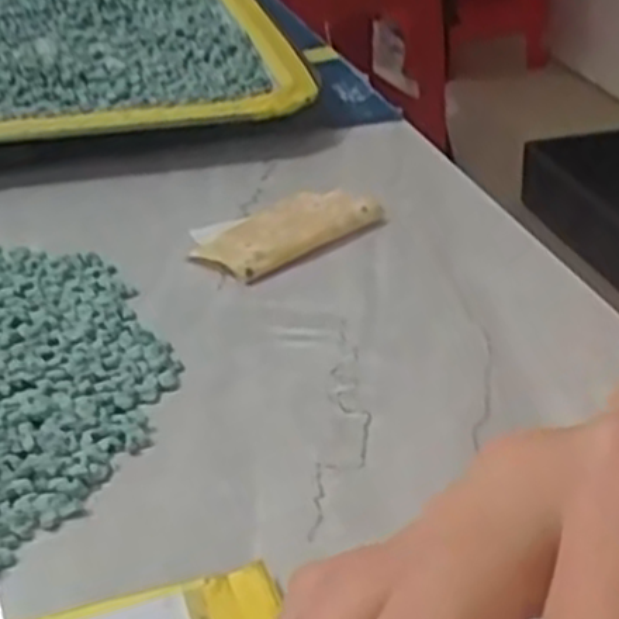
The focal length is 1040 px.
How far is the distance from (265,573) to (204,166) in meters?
0.238

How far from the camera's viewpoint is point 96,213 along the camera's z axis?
43.2 centimetres

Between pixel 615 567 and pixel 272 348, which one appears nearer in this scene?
pixel 615 567

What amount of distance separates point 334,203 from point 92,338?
0.393 feet

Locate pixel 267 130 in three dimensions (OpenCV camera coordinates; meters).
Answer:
(-0.018, -0.079, 0.463)

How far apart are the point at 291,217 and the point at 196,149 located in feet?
0.233

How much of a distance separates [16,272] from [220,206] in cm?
8.9

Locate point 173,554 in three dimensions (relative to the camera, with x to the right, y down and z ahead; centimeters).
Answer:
(-3.4, 6.1, 25.9)

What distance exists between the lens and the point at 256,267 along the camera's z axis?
368 mm

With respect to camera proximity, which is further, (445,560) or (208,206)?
(208,206)

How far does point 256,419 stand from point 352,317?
0.064 metres

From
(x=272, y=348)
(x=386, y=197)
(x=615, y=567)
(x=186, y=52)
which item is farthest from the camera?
(x=186, y=52)

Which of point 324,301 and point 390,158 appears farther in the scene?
point 390,158

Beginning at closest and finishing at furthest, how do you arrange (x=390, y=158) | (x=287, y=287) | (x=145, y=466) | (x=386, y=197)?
1. (x=145, y=466)
2. (x=287, y=287)
3. (x=386, y=197)
4. (x=390, y=158)

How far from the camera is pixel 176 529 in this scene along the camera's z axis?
0.876 feet

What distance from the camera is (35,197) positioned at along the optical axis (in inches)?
16.99

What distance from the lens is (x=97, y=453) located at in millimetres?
286

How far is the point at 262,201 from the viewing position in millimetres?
421

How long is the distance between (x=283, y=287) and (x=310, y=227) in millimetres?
36

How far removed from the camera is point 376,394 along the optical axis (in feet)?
1.034

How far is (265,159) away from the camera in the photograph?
0.452m

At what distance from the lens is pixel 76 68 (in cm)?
50.4

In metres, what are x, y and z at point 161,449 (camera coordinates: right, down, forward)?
(-0.042, 0.039, 0.293)
